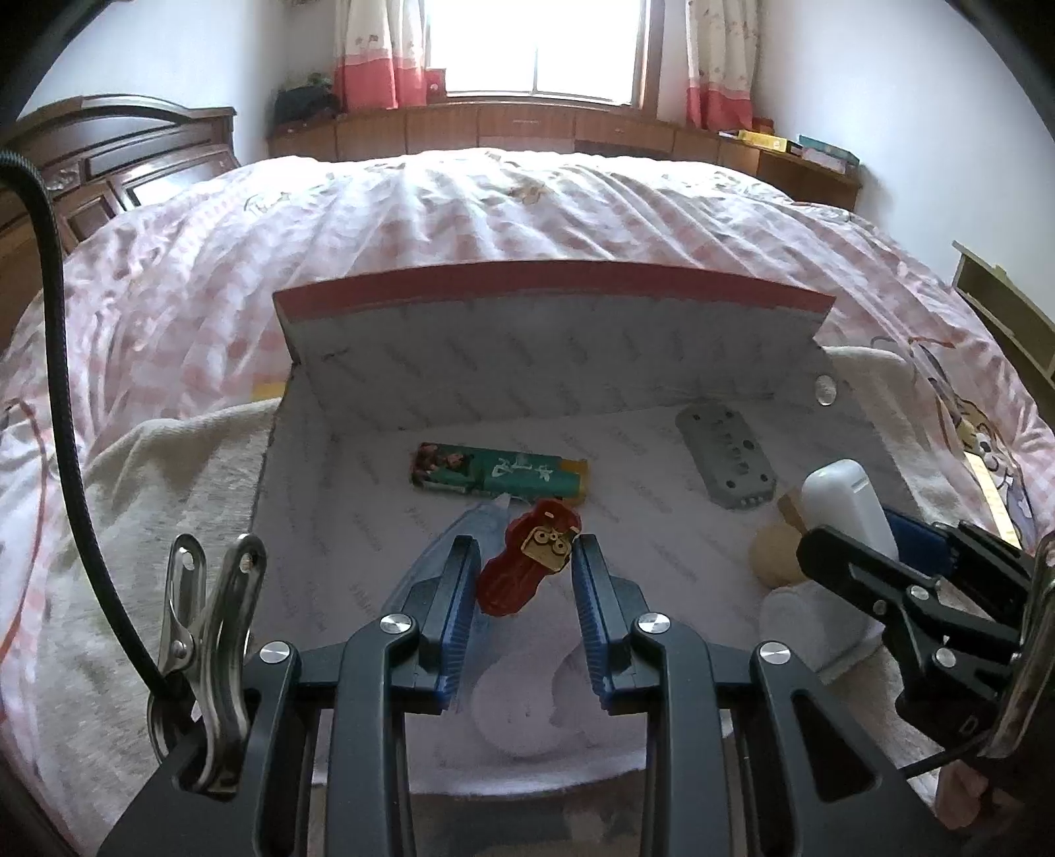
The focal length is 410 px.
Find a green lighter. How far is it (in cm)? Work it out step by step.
Location: (498, 471)
Edge pixels: (412, 464), (585, 483)
Span in the image = sqrt((585 - 412)^2 + (483 - 464)^2) = 174 px
Real span ≈ 7.9 cm
Depth = focal length * real span / span in the image = 410 * 7.9 / 174 = 18.6 cm
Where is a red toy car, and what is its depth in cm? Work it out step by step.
Location: (527, 563)
Edge pixels: (505, 537), (544, 578)
Span in the image = sqrt((544 - 505)^2 + (578 - 537)^2) = 57 px
Real span ≈ 1.8 cm
Depth = focal length * real span / span in the image = 410 * 1.8 / 57 = 12.9 cm
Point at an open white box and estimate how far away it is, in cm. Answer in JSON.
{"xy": [547, 349], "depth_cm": 18.1}
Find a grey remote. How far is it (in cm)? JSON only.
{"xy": [725, 454], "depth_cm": 19.9}
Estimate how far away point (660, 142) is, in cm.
180.2
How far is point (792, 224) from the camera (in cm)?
45.7
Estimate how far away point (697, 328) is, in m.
0.181
